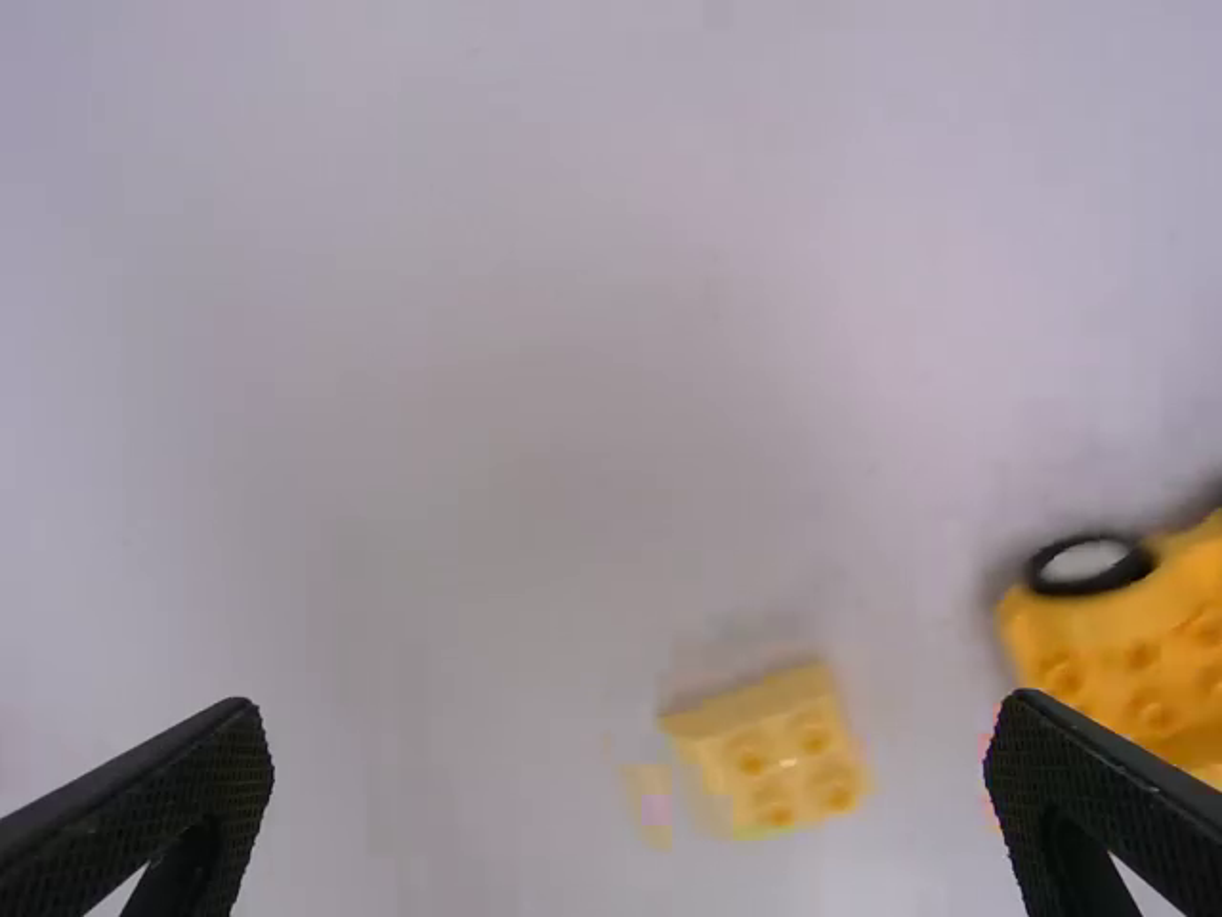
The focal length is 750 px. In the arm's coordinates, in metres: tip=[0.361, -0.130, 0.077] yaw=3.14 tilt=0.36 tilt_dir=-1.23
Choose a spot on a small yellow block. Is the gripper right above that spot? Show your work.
Small yellow block: pixel (774, 753)
Going straight down, the gripper lands at: (680, 548)
Gap right in the picture ≈ 0.024 m
Gap up in the picture ≈ -0.047 m
Picture right, in the arm's axes = (cos(yaw), sin(yaw)) = (cos(3.14), sin(3.14)) = (-1.000, 0.002)
Picture up, in the arm's axes = (-sin(yaw), cos(yaw)) = (-0.002, -1.000)
Move = gap right * picture right + gap up * picture up = 0.024 * (-1.000, 0.002) + (-0.047) * (-0.002, -1.000) = (-0.024, 0.047) m
Target = tip + move = (0.361, -0.130) + (-0.024, 0.047) = (0.337, -0.083) m
Distance to move = sqrt((-0.024)^2 + 0.047^2) = 0.053 m
Lined up (within 0.02 m)? 0.053 >= 0.02, so no
